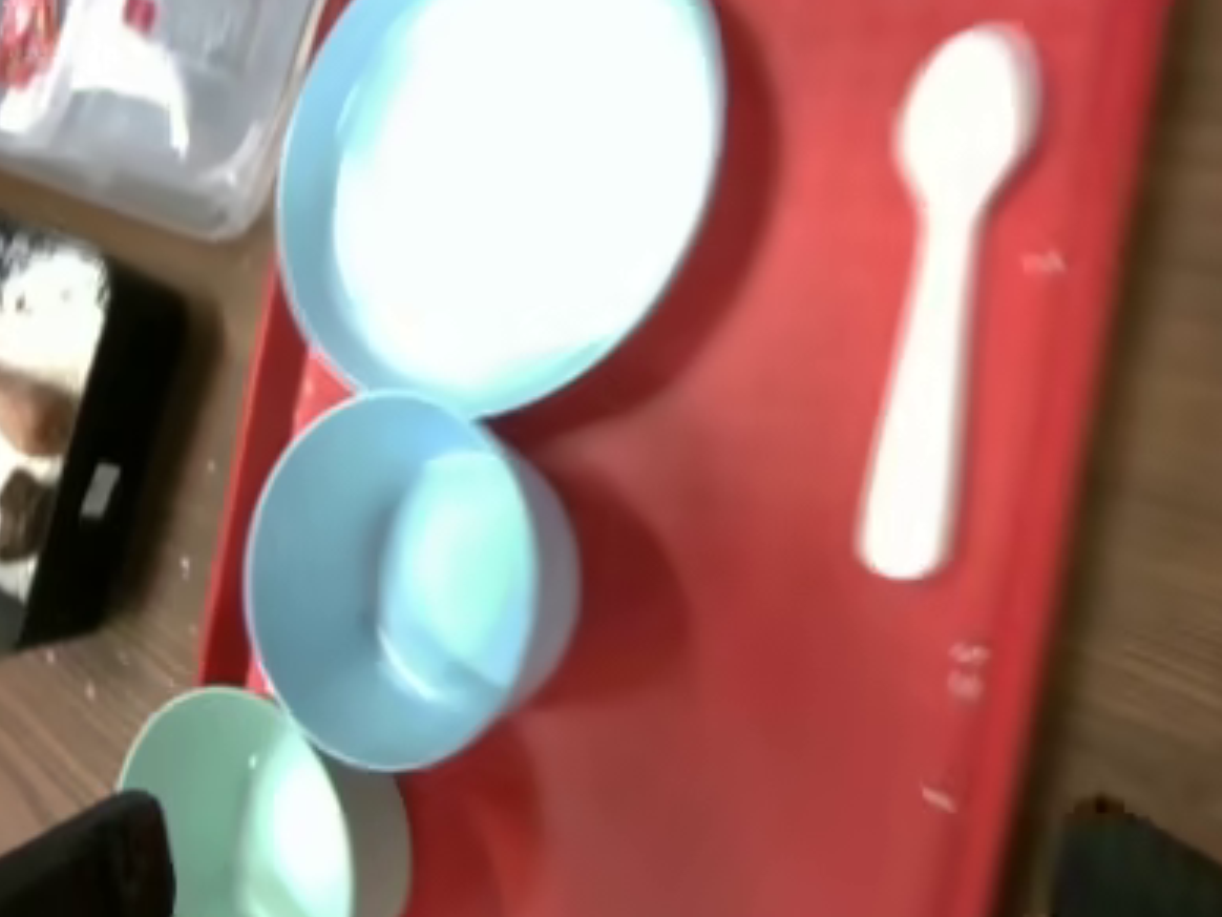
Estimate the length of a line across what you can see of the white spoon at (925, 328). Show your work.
Physical size ≈ 15.8 cm
Edge pixels: (877, 571), (986, 28)
Apparent size = sqrt((986 - 877)^2 + (571 - 28)^2) = 554 px
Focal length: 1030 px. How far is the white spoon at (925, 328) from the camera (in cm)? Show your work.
Depth = focal length * physical size / apparent size = 1030 * 15.8 / 554 = 29.4 cm
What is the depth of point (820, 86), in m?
0.32
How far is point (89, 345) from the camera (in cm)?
47.4
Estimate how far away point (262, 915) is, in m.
0.37
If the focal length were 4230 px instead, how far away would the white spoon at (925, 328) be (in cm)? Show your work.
Depth = focal length * physical size / apparent size = 4230 * 15.8 / 554 = 120.6 cm
